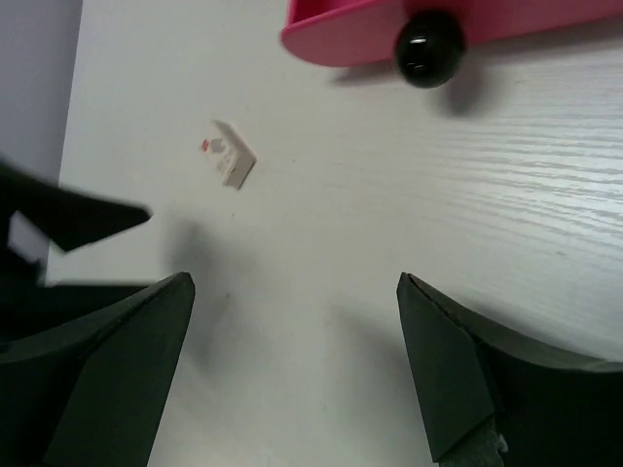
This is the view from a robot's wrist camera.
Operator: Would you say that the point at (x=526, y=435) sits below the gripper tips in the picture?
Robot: Yes
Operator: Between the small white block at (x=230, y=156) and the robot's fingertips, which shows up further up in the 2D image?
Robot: The small white block at (x=230, y=156)
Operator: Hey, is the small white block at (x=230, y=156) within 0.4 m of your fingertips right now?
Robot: Yes
